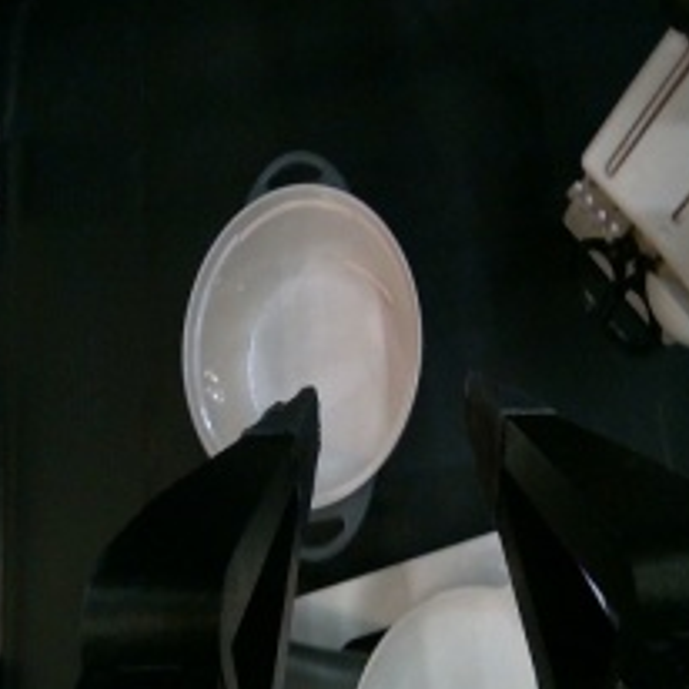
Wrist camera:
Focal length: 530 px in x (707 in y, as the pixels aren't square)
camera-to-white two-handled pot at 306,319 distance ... 33 centimetres
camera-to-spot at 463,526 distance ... 30 centimetres
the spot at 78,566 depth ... 35 centimetres
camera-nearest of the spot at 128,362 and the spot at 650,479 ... The spot at 650,479
